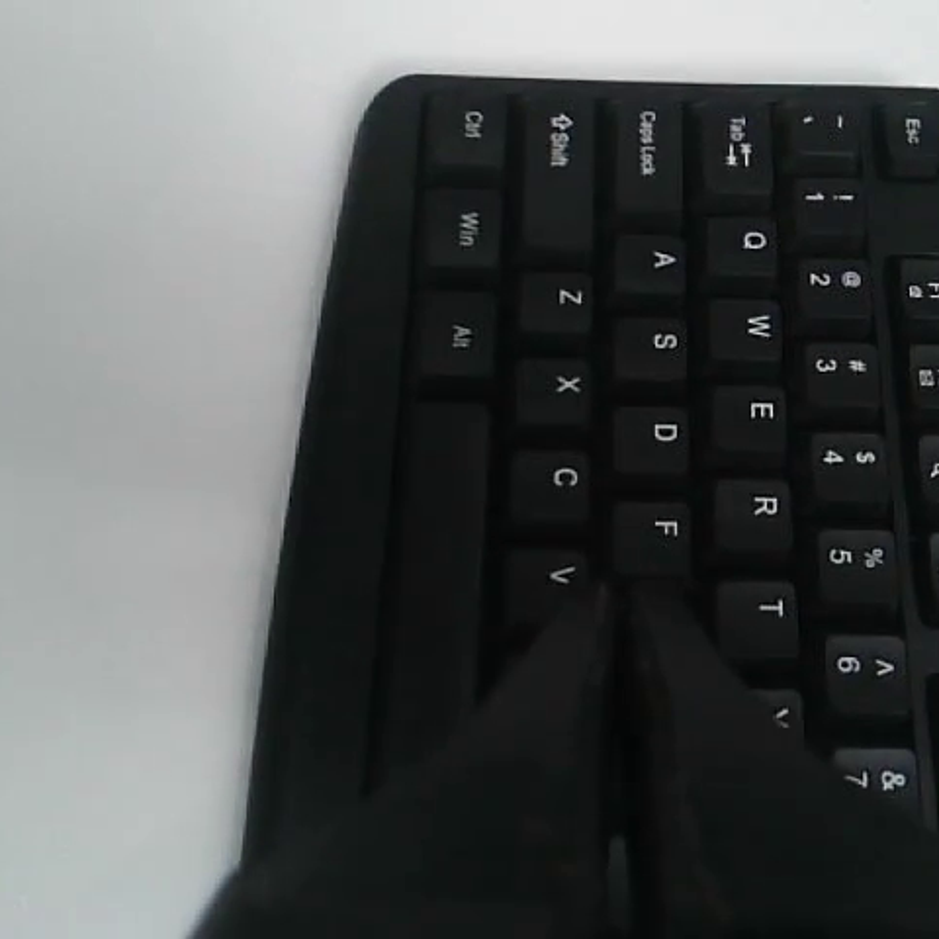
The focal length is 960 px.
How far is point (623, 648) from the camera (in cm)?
9.9
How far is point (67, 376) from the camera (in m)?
0.202
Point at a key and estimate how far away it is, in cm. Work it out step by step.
Pixel: (558, 126)
Edges: (523, 178), (593, 178)
Size in pixels = 593 - 523 = 70 px
Actual size ≈ 1.5 cm
Depth = focal length * actual size / size in pixels = 960 * 1.5 / 70 = 20.6 cm
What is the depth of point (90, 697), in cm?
18.2
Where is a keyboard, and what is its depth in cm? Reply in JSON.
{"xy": [693, 327], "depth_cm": 19.5}
